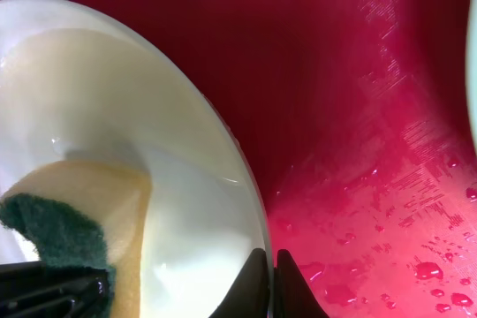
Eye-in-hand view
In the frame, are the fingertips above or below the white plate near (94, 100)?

Below.

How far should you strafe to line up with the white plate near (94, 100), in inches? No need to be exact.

left 3

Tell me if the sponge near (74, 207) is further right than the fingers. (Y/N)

N.

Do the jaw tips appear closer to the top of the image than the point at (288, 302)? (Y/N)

Y.

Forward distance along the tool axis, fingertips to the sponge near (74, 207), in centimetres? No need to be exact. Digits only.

1

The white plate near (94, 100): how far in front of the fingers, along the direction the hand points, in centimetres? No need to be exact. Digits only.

5

